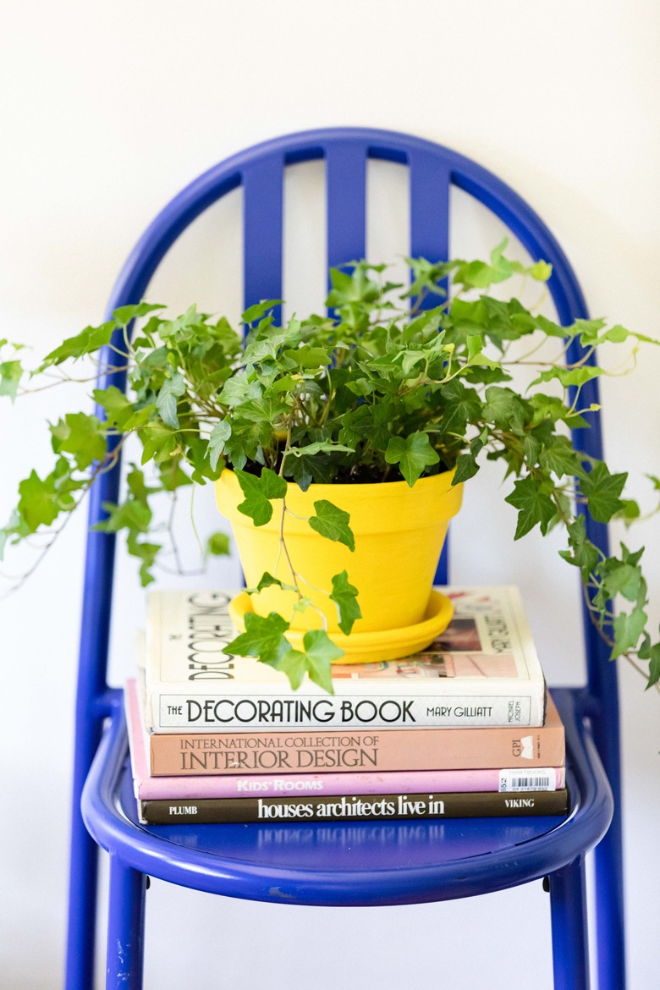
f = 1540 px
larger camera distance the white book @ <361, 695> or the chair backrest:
the chair backrest
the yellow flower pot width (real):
13.9 cm
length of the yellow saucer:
14.6 cm
